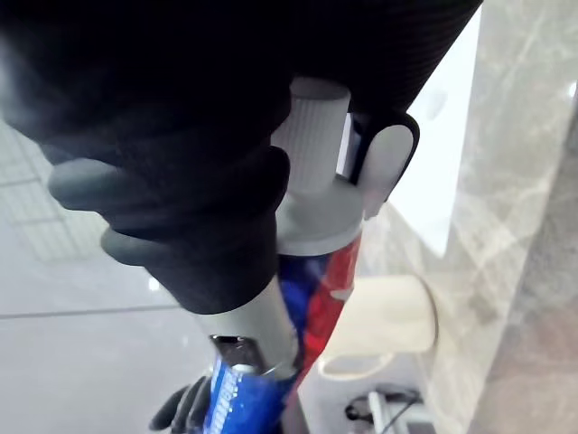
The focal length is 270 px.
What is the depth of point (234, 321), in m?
0.077
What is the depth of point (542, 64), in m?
0.117
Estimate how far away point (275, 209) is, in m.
0.068
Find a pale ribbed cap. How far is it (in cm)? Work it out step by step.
Pixel: (310, 135)
Edge pixels: (296, 192), (318, 80)
Apparent size = sqrt((318 - 296)^2 + (192 - 80)^2) = 114 px
Physical size: about 3.4 cm
Distance = focal length * physical size / apparent size = 270 * 3.4 / 114 = 8.1 cm
